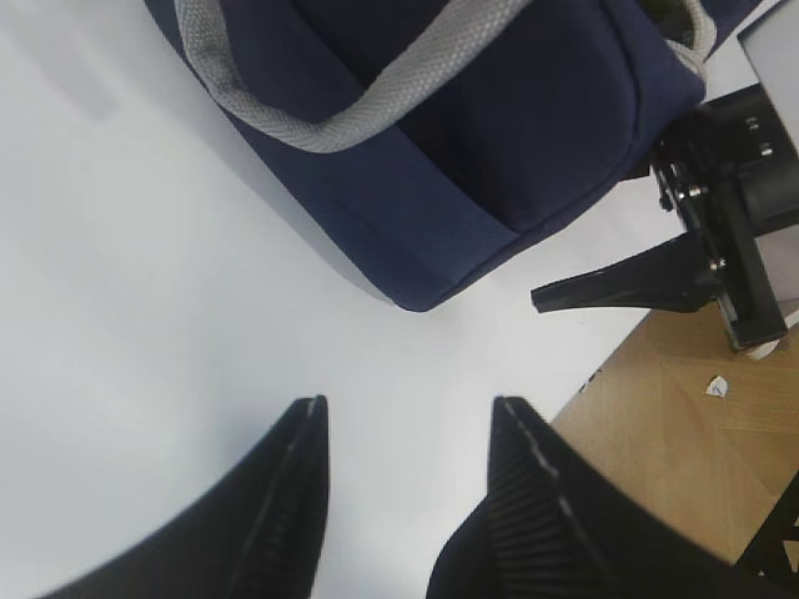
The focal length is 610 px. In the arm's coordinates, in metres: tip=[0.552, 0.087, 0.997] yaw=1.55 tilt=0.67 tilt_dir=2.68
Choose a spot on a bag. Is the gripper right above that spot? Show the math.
Bag: pixel (503, 112)
Where the gripper would land: (272, 434)
Gap right in the image ≈ 0.051 m
Gap up in the image ≈ 0.110 m
Image right, in the arm's axes = (cos(yaw), sin(yaw)) = (cos(1.55), sin(1.55)) = (0.021, 1.000)
Image up, in the arm's axes = (-sin(yaw), cos(yaw)) = (-1.000, 0.021)
Move = gap right × image right + gap up × image up = 0.051 × (0.021, 1.000) + 0.110 × (-1.000, 0.021) = (-0.109, 0.053) m
New position = tip + move = (0.552, 0.087) + (-0.109, 0.053) = (0.443, 0.140) m
Distance to move = √((-0.109)² + 0.053²) = 0.121 m
Lined up (within 0.02 m)? 0.121 ≥ 0.02, so no
